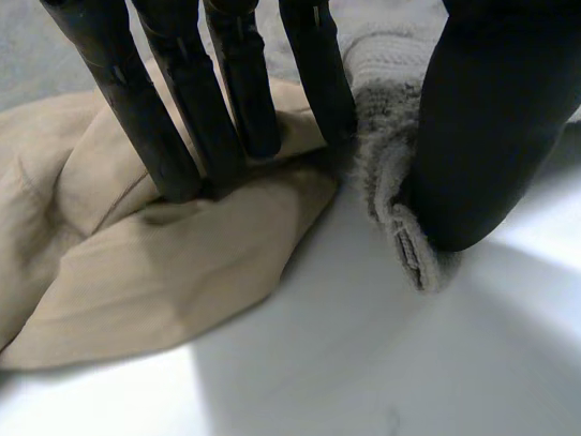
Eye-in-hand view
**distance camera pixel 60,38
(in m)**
From where the picture was taken, pixel 60,38 is about 0.519 meters away.

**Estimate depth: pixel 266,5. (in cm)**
Pixel 266,5 has a depth from the camera of 58.3 centimeters.

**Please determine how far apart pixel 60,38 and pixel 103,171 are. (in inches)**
The actual distance between pixel 60,38 and pixel 103,171 is close to 18.8 inches.

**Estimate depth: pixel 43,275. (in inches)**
The estimated depth of pixel 43,275 from the camera is 6.0 inches.

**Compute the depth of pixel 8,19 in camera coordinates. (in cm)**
The distance from the camera to pixel 8,19 is 49.7 centimeters.

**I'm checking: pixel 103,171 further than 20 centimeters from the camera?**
no

